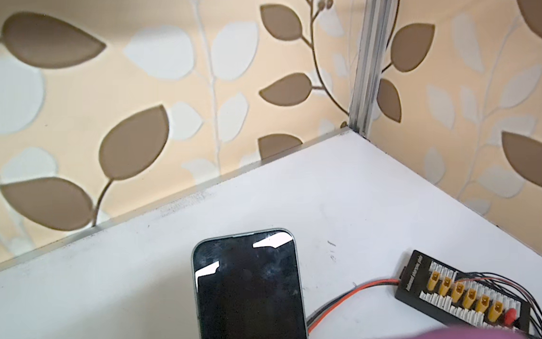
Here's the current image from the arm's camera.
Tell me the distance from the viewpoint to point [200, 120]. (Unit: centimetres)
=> Approximately 50.2 centimetres.
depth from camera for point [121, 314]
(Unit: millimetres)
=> Estimated at 359 millimetres.
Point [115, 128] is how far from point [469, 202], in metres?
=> My estimate is 0.567 metres.
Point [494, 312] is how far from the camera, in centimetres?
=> It's roughly 30.7 centimetres from the lens.
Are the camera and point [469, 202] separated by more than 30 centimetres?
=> Yes.
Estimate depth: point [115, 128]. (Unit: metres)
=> Roughly 0.443 metres from the viewpoint.
